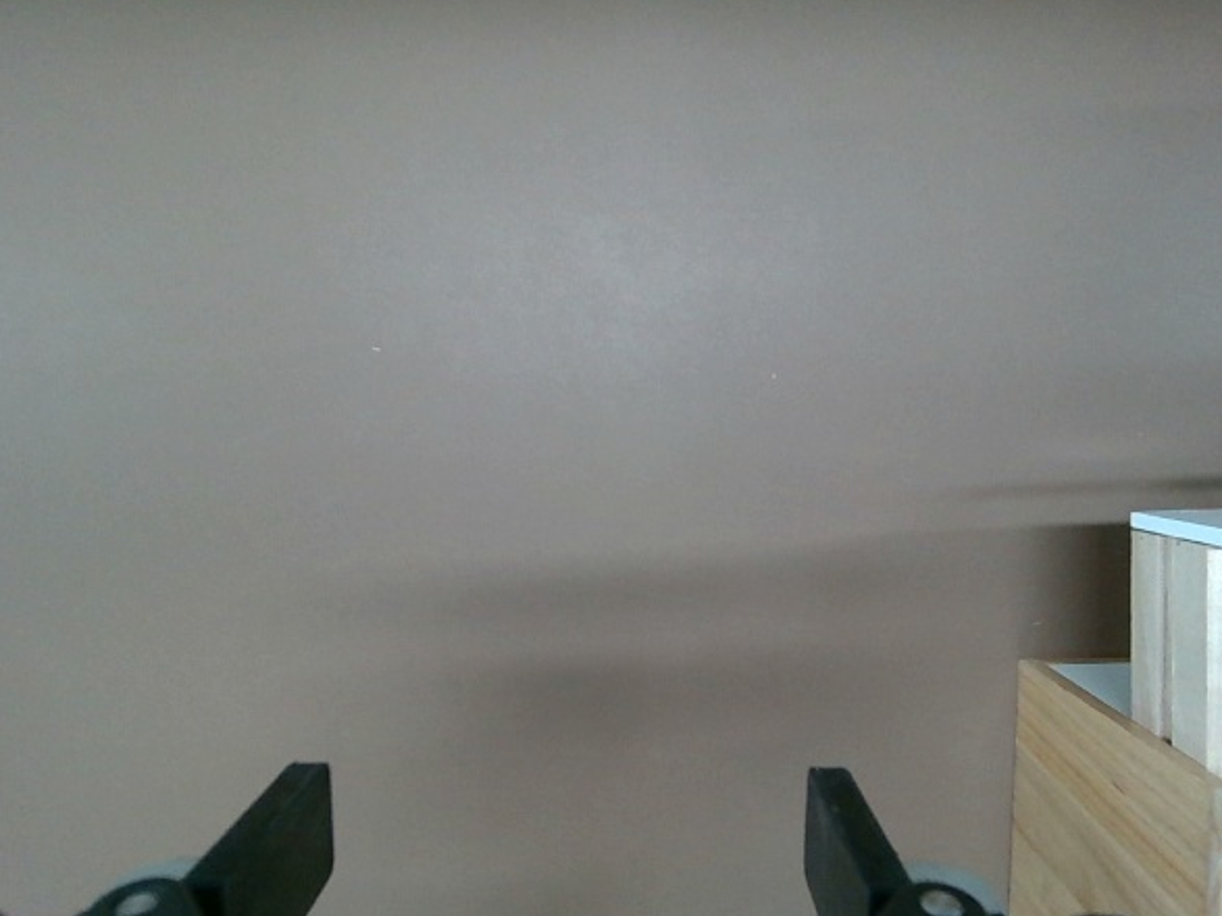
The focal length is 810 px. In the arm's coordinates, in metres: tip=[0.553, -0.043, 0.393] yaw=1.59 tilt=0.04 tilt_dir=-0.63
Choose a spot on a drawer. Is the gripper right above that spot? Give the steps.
Drawer: pixel (1206, 638)
Where the gripper would land: (623, 498)
Gap right in the image: about 0.290 m
Gap up in the image: about -0.049 m
Image right, in the arm's axes = (cos(yaw), sin(yaw)) = (cos(1.59), sin(1.59)) = (-0.019, 1.000)
Image up, in the arm's axes = (-sin(yaw), cos(yaw)) = (-1.000, -0.019)
Move = gap right * image right + gap up * image up = 0.290 * (-0.019, 1.000) + (-0.049) * (-1.000, -0.019) = (0.043, 0.291) m
Target = tip + move = (0.553, -0.043) + (0.043, 0.291) = (0.596, 0.248) m
Length of the move = sqrt(0.043^2 + 0.291^2) = 0.294 m
Lined up (within 0.02 m)? 0.294 >= 0.02, so no
